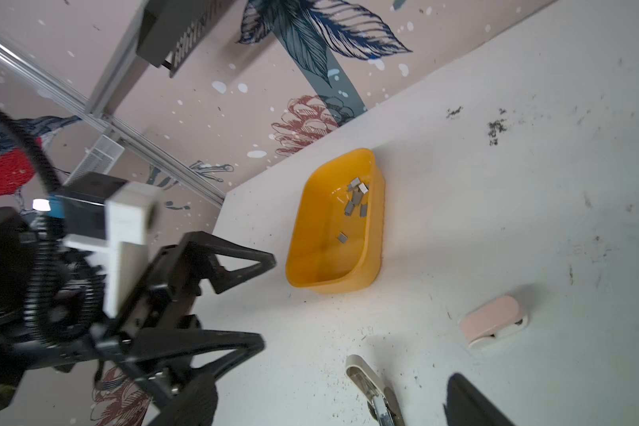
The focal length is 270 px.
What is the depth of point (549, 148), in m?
0.34
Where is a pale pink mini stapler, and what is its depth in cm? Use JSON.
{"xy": [499, 319], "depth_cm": 26.4}
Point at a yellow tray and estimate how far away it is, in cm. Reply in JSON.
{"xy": [330, 266], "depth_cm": 48.5}
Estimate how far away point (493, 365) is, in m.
0.28
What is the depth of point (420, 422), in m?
0.30
